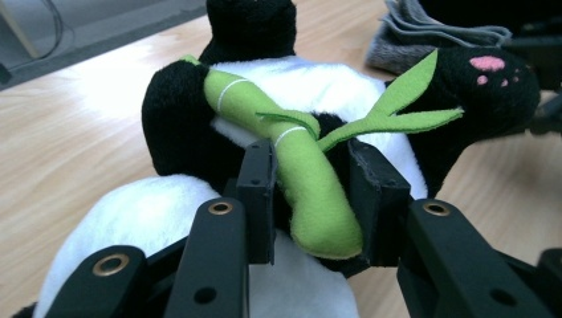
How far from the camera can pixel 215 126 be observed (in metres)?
0.122

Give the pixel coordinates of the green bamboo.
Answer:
(312, 186)

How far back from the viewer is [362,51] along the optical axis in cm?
38.2

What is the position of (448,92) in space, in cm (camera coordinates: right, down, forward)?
(6.0, -2.4, 10.2)

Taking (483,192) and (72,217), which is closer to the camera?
(72,217)

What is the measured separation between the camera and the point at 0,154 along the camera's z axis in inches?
9.57

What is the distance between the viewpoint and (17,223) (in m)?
0.212

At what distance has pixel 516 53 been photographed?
242mm

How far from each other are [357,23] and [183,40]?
9.76 inches

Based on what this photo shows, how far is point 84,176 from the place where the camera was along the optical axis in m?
0.238

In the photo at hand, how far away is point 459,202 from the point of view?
260mm

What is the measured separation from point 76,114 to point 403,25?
36.9 cm

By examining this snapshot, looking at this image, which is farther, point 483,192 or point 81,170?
point 483,192

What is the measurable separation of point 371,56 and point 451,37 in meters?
0.087

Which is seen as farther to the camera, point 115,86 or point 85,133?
point 115,86

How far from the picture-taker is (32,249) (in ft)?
0.664

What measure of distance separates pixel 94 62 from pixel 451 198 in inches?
15.57

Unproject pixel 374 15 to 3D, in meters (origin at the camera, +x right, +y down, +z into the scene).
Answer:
(0.144, -0.222, 0.440)
